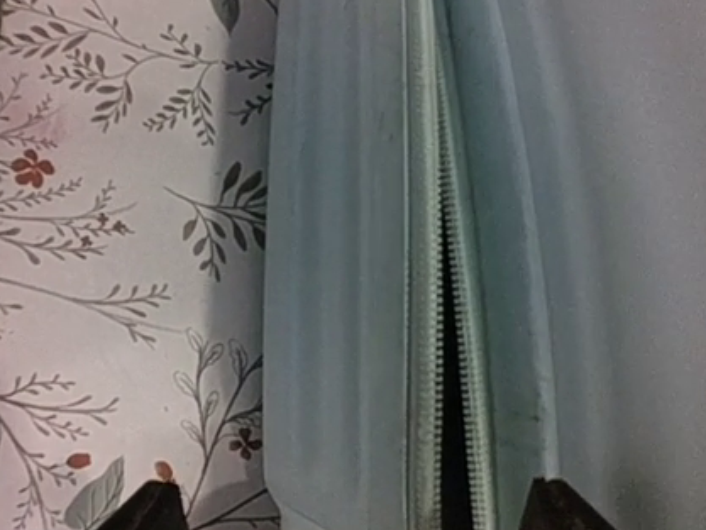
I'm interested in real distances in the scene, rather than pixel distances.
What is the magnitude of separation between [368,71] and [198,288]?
11.1 cm

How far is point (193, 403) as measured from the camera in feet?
0.663

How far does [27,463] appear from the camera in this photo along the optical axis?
6.60 inches

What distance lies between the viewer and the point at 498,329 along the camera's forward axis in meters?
0.111

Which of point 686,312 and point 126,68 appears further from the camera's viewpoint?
point 126,68

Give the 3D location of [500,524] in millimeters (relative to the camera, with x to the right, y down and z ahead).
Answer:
(29, 52, 106)

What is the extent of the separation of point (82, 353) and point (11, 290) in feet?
0.108

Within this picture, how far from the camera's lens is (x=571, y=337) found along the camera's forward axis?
0.333 feet

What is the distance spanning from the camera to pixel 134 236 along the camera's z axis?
0.198 meters

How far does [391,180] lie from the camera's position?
12.8 cm

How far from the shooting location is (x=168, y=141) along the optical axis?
20.9 centimetres

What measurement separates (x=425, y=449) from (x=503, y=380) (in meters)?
0.020

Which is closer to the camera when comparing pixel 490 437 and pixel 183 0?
pixel 490 437

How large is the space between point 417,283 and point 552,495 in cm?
4.8

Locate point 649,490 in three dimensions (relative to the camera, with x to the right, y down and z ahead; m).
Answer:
(0.052, 0.040, 0.088)

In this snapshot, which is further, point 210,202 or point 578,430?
point 210,202

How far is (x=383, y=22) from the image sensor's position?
0.132m

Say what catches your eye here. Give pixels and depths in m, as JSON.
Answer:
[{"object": "suitcase", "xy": [342, 244], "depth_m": 0.140}]
